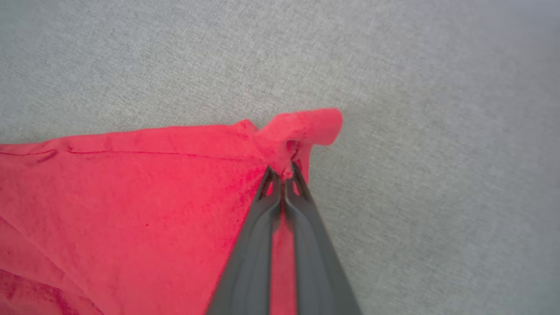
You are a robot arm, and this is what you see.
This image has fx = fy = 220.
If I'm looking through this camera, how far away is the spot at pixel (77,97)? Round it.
about 17 cm
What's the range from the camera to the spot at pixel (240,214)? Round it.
about 15 cm
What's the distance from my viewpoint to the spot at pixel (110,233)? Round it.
about 15 cm
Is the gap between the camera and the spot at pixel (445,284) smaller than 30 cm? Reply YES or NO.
YES
